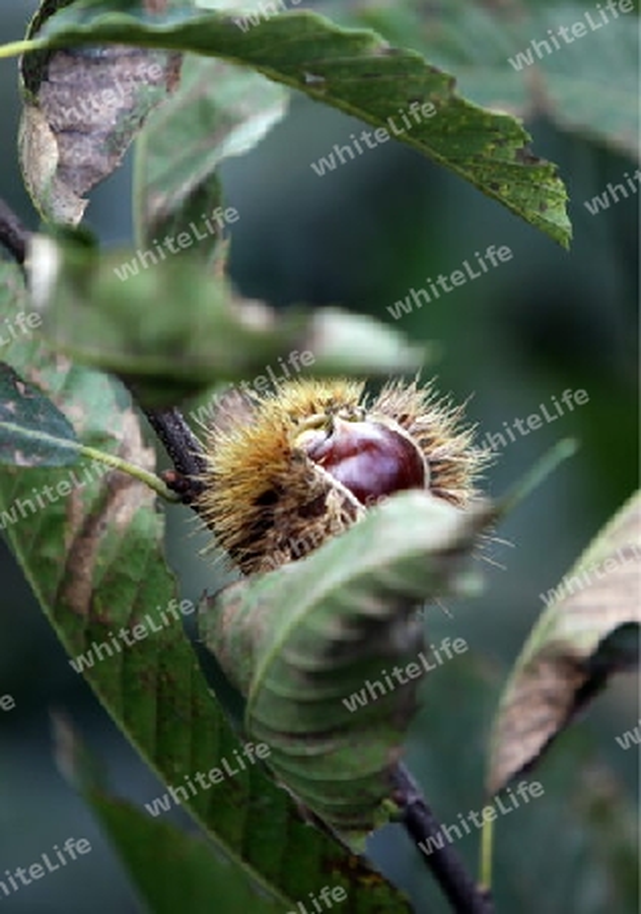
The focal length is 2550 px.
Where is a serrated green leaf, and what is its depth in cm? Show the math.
Pixel: (187, 325)
Opposite edges: (37, 297), (414, 366)
Span in the image = sqrt((414 - 37)^2 + (366 - 297)^2) = 383 px
True span ≈ 6.3 cm
Distance from the camera = focal length * true span / span in the image = 2550 * 6.3 / 383 = 41.9 cm
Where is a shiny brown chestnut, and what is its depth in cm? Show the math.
Pixel: (368, 458)
Opposite edges: (303, 435), (426, 478)
Span in the image = sqrt((426 - 303)^2 + (478 - 435)^2) = 130 px
True span ≈ 2.8 cm
Distance from the camera = focal length * true span / span in the image = 2550 * 2.8 / 130 = 54.9 cm
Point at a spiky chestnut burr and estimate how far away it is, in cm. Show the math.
Pixel: (325, 464)
Opposite edges: (199, 498), (469, 429)
Span in the image = sqrt((469 - 199)^2 + (498 - 429)^2) = 279 px
True span ≈ 6.1 cm
Distance from the camera = focal length * true span / span in the image = 2550 * 6.1 / 279 = 55.8 cm
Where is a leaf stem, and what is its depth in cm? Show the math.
Pixel: (132, 472)
Opposite edges: (80, 445), (179, 498)
Span in the image = sqrt((179 - 80)^2 + (498 - 445)^2) = 112 px
True span ≈ 2.4 cm
Distance from the camera = focal length * true span / span in the image = 2550 * 2.4 / 112 = 54.6 cm
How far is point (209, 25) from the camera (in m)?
0.504
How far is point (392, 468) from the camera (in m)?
0.552
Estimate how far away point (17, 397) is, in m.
0.549
